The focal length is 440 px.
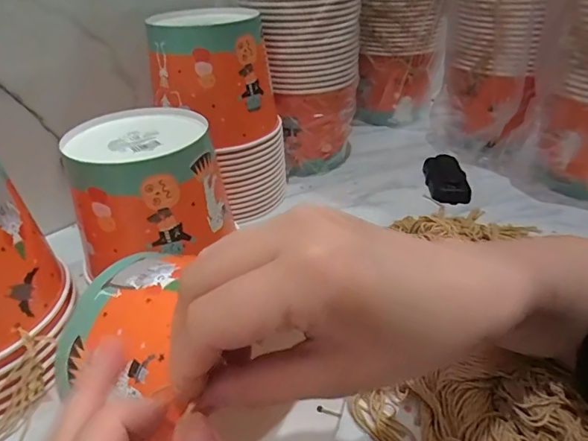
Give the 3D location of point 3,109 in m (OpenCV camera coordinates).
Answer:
(-0.320, -0.122, 0.480)

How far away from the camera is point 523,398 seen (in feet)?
1.021

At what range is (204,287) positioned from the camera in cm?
15.9

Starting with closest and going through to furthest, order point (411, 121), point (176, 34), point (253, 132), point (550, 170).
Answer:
point (176, 34) → point (253, 132) → point (550, 170) → point (411, 121)

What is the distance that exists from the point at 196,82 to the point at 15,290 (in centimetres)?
27.2

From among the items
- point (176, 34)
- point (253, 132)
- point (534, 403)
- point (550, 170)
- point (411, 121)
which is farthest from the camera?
point (411, 121)

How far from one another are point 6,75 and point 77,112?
82 mm

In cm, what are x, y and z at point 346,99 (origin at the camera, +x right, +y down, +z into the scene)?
(7.6, -17.3, 62.5)

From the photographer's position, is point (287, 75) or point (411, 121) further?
point (411, 121)

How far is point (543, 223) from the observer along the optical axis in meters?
0.540

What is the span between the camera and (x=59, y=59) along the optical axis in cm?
50.1

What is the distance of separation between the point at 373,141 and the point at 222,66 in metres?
0.358

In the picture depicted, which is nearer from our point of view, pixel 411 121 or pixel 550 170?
pixel 550 170

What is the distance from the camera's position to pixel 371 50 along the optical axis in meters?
0.730

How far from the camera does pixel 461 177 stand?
0.588 m

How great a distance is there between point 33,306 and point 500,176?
60.0 cm

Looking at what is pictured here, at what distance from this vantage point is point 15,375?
0.336 meters

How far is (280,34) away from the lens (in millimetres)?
547

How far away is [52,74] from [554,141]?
0.604 meters

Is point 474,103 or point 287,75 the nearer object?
point 287,75

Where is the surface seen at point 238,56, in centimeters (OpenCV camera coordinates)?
(-6.0, -17.9, 47.9)

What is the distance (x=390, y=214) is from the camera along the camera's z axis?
584 millimetres

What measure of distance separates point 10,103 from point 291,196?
350 mm
